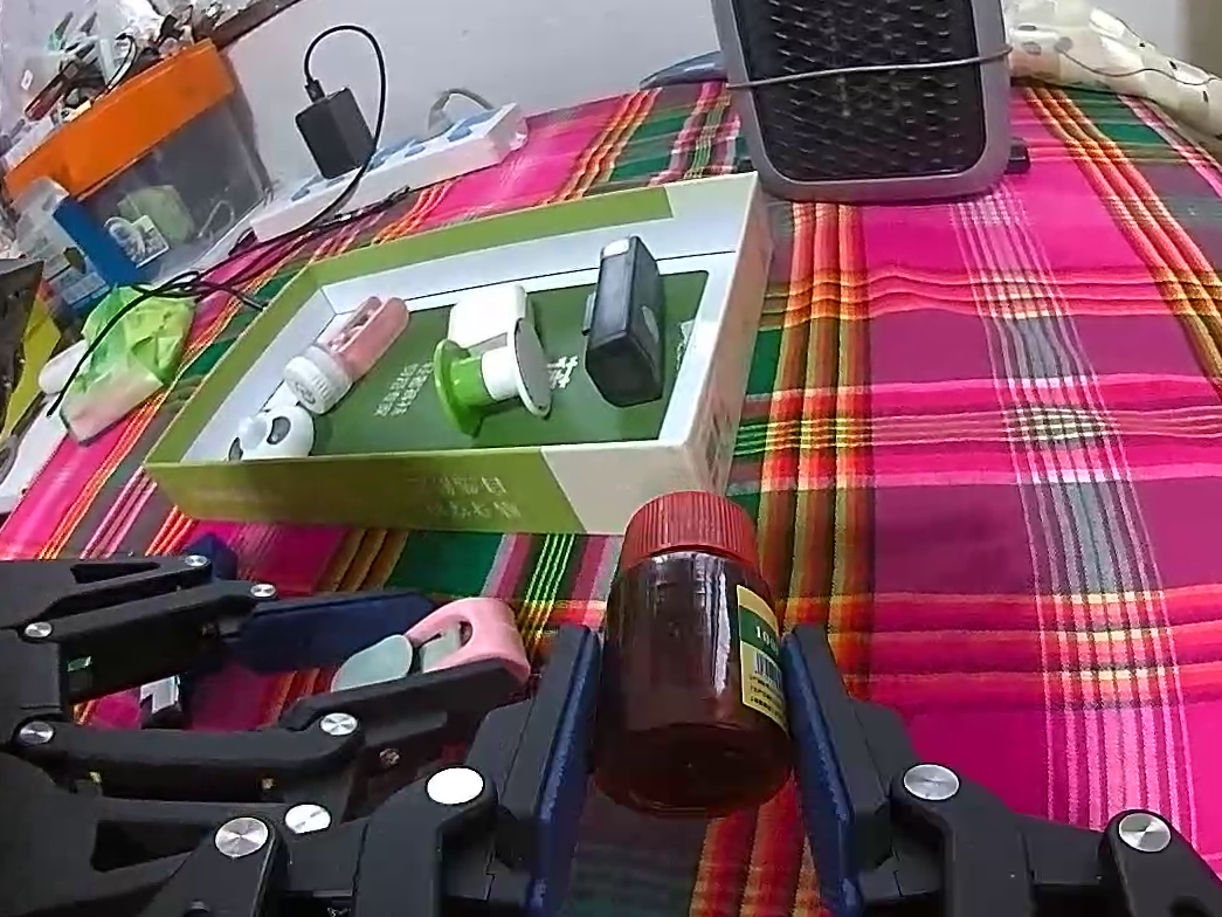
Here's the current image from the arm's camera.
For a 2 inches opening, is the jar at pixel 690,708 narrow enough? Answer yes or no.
yes
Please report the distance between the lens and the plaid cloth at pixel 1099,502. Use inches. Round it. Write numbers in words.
six inches
